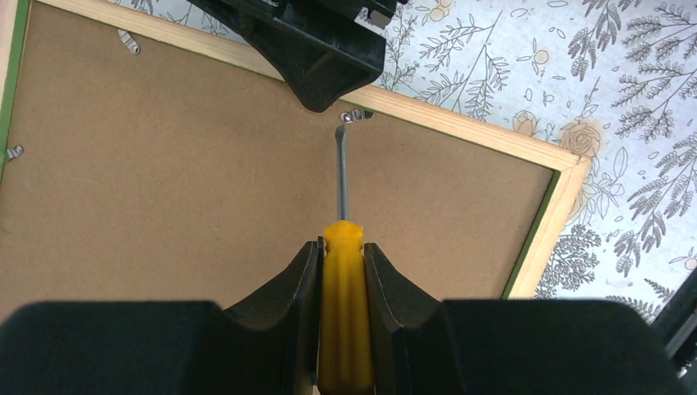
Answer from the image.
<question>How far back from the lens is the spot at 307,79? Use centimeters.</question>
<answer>19.7 centimeters.</answer>
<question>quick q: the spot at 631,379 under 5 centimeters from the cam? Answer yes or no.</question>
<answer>Yes.</answer>
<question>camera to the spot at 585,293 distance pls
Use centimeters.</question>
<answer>25.7 centimeters.</answer>
